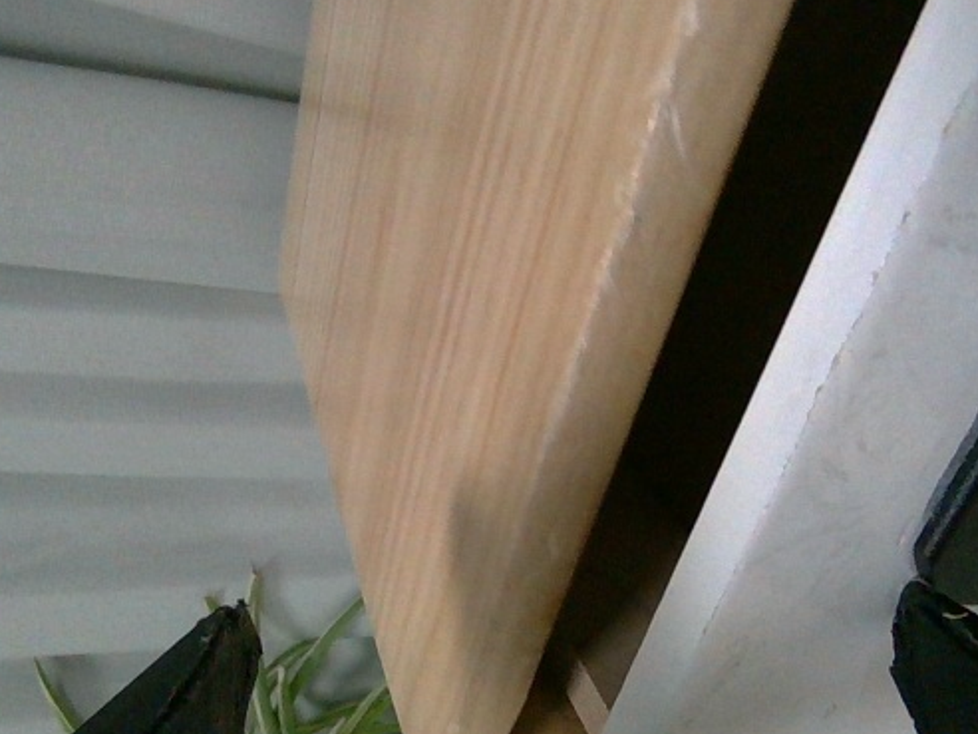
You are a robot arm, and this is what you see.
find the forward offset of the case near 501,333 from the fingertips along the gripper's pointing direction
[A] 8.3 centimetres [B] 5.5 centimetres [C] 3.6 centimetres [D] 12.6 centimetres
C

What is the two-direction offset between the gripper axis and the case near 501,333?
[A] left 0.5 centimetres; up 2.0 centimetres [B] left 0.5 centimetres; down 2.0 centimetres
A

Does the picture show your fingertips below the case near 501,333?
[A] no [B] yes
B

